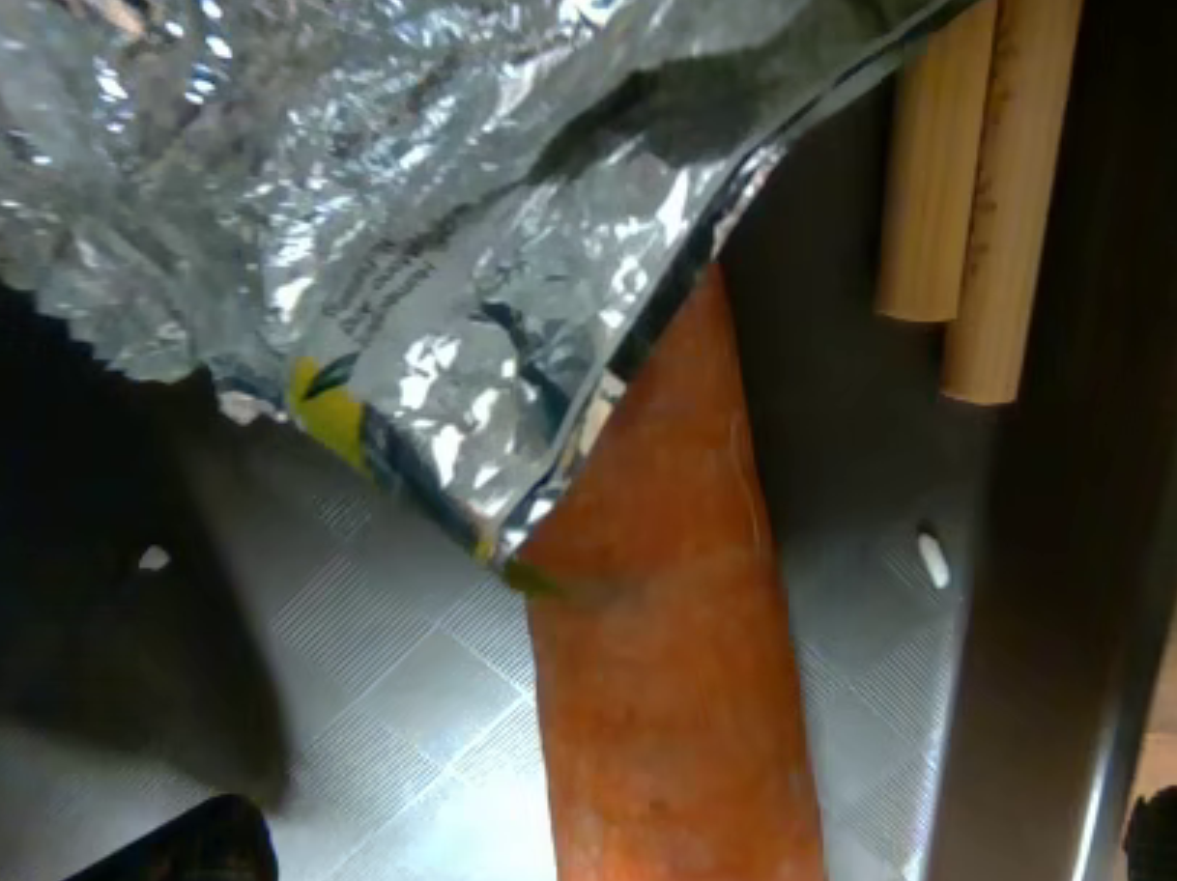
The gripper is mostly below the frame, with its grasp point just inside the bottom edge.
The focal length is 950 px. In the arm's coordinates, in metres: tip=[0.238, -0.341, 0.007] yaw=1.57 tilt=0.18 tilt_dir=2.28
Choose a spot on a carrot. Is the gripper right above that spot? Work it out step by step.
Carrot: pixel (674, 720)
Where the gripper would land: (693, 842)
Gap right in the picture ≈ -0.003 m
Gap up in the picture ≈ 0.022 m
Picture right, in the arm's axes = (cos(yaw), sin(yaw)) = (cos(1.57), sin(1.57)) = (0.001, 1.000)
Picture up, in the arm's axes = (-sin(yaw), cos(yaw)) = (-1.000, 0.001)
Move = gap right × picture right + gap up × picture up = -0.003 × (0.001, 1.000) + 0.022 × (-1.000, 0.001) = (-0.022, -0.003) m
New position = tip + move = (0.238, -0.341) + (-0.022, -0.003) = (0.216, -0.344) m
Distance to move = √((-0.022)² + (-0.003)²) = 0.022 m
Lined up (within 0.02 m)? 0.022 ≥ 0.02, so no
